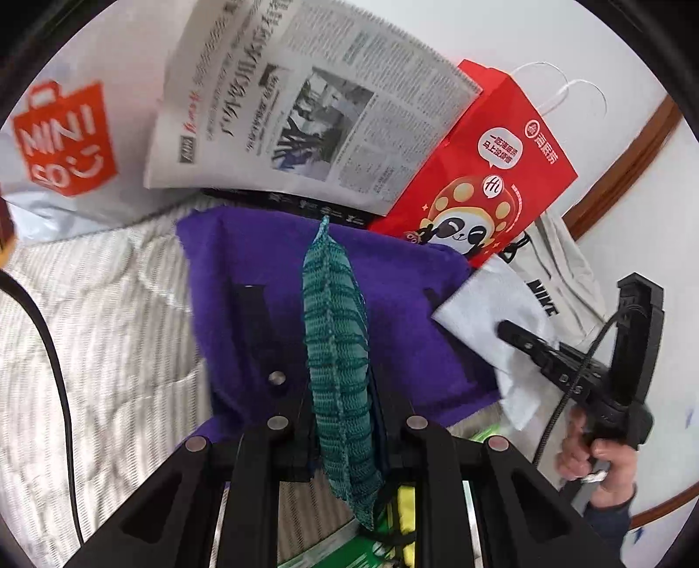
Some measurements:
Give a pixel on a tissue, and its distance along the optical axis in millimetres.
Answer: 480,306, 236 millimeters
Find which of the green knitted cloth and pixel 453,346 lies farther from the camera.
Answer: pixel 453,346
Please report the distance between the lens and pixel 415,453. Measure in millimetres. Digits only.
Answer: 66
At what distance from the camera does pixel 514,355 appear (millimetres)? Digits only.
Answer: 223
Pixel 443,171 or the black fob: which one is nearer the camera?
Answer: not found
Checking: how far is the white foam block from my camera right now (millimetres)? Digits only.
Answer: not in frame
